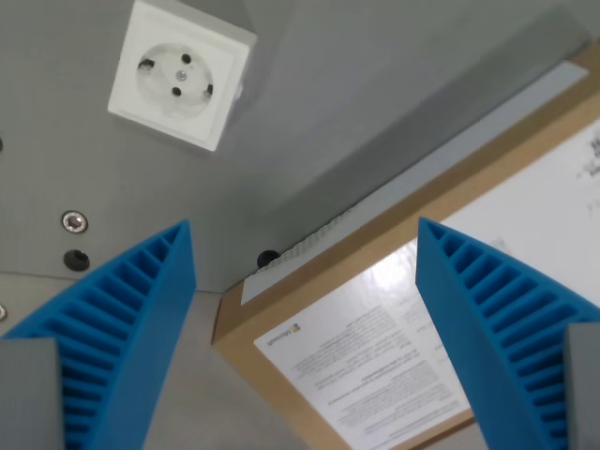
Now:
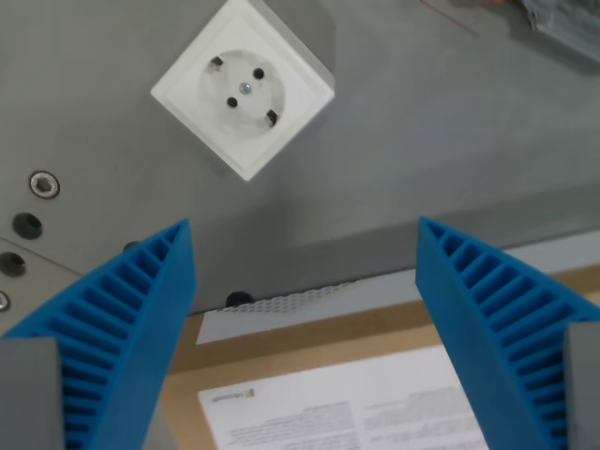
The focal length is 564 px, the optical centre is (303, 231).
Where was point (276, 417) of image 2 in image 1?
[326, 340]
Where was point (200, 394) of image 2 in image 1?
[255, 342]
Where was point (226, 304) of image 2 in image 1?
[258, 266]
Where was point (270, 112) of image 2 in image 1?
[209, 86]
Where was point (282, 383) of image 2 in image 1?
[318, 309]
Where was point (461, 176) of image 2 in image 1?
[406, 73]
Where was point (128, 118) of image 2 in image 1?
[112, 141]
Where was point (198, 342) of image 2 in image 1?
[242, 303]
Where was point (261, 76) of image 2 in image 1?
[188, 60]
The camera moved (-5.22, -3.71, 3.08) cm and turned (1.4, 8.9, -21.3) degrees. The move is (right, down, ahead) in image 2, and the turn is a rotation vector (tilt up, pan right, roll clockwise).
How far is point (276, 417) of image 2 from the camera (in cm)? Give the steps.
In image 1: (326, 340)
Lens distortion: small
Corrected for the turn = (326, 340) rotated by (-1.4, -8.9, 21.3) degrees = (195, 340)
Parallax in x = 195 − 276 = -81 px
Pixels from centre = 195 − 303 = -108 px
Depth = (focal length × move right − pixels from centre × move ahead) / parallax = (564 × (-5.22) − (-108) × 3.08) / (-81) = (-2944.08 − (-332.64)) / (-81) = -2611.44 / (-81) = 32.2 cm
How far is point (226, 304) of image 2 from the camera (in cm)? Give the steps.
In image 1: (258, 266)
Lens distortion: small
Corrected for the turn = (258, 266) rotated by (-1.4, -8.9, 21.3) degrees = (157, 245)
Parallax in x = 157 − 226 = -69 px
Pixels from centre = 157 − 303 = -146 px
Depth = (focal length × move right − pixels from centre × move ahead) / parallax = (564 × (-5.22) − (-146) × 3.08) / (-69) = (-2944.08 − (-449.68)) / (-69) = -2494.4 / (-69) = 36.2 cm
